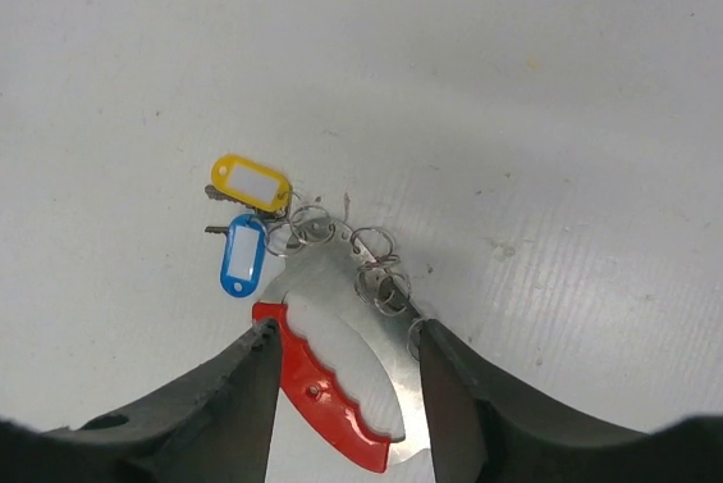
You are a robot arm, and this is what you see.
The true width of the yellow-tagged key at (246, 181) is 2.3 cm.
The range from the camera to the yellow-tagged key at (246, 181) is 28.1 cm.
